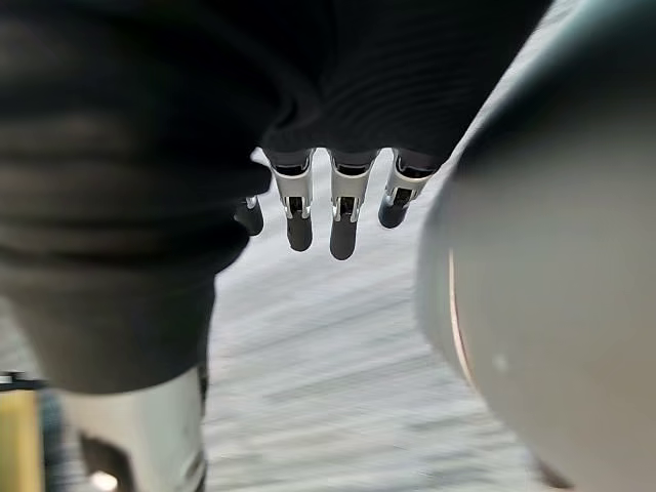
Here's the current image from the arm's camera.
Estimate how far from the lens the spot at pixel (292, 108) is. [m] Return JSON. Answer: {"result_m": 0.051}
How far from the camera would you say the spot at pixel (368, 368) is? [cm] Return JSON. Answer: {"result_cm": 59.0}
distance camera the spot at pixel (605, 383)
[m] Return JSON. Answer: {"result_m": 0.065}
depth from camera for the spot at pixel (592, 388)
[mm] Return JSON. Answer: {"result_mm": 68}
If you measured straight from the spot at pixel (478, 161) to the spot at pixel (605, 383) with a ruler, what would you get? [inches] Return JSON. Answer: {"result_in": 2.5}
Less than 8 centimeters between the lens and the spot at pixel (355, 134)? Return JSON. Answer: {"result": true}
